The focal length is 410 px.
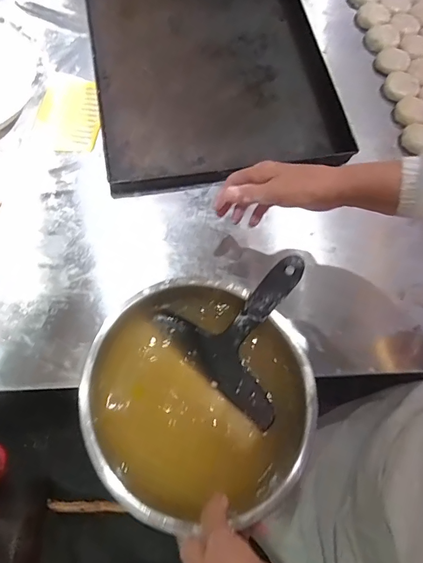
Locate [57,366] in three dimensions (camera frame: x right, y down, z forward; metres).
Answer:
(-0.222, 0.119, 0.577)

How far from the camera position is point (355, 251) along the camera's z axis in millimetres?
690

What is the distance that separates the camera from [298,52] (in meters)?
0.77

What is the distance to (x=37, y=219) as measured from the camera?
632mm

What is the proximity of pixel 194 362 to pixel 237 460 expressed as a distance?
0.12m

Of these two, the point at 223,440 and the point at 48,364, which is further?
the point at 48,364

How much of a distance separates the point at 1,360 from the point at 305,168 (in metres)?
0.48

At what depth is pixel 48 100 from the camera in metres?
0.69

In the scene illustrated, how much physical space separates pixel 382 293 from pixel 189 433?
1.242ft

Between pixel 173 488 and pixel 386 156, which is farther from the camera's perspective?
pixel 386 156

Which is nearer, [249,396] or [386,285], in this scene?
[249,396]

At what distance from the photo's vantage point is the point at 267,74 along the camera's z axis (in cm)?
75.6

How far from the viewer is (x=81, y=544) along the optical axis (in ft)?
4.30

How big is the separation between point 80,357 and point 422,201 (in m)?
0.47

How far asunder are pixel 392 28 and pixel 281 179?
56.8 cm

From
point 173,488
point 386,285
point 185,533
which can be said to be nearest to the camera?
point 185,533

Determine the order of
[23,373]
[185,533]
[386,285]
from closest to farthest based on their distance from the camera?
1. [185,533]
2. [23,373]
3. [386,285]

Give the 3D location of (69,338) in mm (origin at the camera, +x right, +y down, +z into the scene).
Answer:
(-210, 81, 591)

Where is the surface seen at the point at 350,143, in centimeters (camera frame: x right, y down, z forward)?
(23.8, -24.6, 73.5)

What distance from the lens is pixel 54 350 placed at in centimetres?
58.2

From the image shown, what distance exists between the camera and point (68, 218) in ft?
2.09

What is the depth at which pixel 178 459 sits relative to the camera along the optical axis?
1.586 feet

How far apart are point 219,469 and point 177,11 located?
31.21 inches
